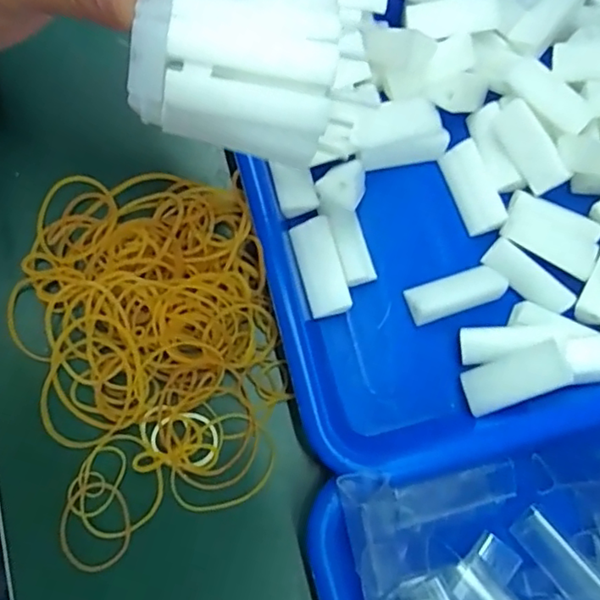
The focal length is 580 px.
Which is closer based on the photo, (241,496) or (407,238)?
(241,496)

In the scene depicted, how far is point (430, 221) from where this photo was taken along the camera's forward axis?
29.4 cm

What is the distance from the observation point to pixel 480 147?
11.55 inches

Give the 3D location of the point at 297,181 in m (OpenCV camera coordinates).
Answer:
(-0.001, -0.057, 0.280)

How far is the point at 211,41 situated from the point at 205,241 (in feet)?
0.403

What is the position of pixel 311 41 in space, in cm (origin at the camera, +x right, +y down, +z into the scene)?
(0.3, -6.9, 15.5)

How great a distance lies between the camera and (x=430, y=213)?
11.64 inches

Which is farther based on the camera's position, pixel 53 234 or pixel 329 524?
pixel 53 234

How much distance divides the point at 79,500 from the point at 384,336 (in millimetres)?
158

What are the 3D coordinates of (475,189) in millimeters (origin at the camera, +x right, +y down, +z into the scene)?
(89, -56, 294)

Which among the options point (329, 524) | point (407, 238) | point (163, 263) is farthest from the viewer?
point (407, 238)

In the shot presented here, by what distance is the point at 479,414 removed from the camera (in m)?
0.261

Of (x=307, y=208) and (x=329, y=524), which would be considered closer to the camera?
(x=329, y=524)

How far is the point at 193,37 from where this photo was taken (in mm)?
152

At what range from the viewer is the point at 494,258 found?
0.289 metres

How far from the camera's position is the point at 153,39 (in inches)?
5.94

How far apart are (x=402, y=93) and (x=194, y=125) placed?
0.494ft

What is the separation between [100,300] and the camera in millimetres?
263

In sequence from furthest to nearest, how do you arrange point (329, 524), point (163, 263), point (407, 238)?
point (407, 238)
point (163, 263)
point (329, 524)

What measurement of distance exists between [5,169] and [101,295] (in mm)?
86

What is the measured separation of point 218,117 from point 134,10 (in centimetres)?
3.4

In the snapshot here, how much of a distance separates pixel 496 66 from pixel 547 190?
0.070 m

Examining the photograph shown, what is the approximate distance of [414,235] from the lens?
11.52 inches
